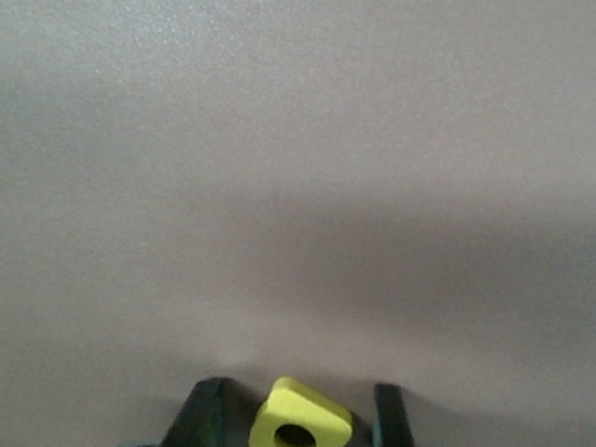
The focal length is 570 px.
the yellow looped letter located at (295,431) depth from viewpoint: 16.0 cm
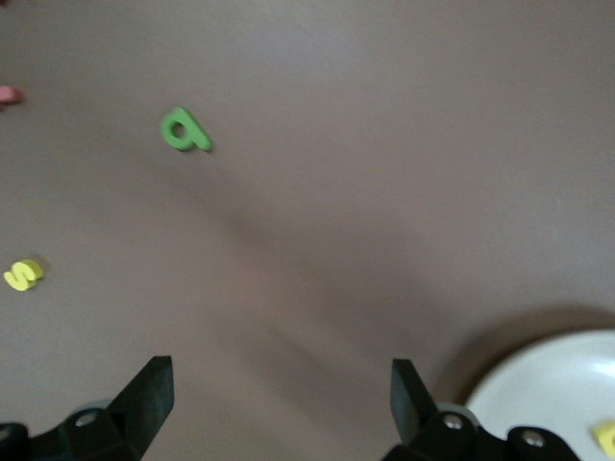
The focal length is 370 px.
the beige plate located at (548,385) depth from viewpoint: 27.6 cm
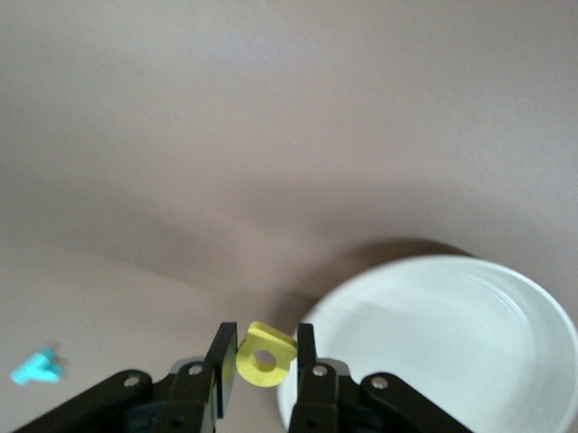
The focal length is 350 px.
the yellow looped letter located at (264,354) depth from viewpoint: 16.6 cm
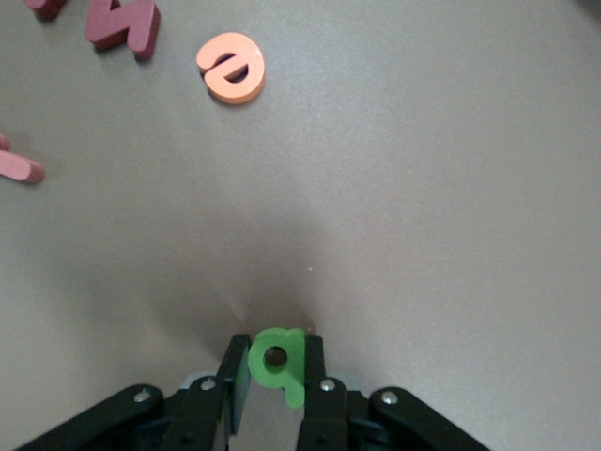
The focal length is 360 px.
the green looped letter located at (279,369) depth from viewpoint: 15.2 cm
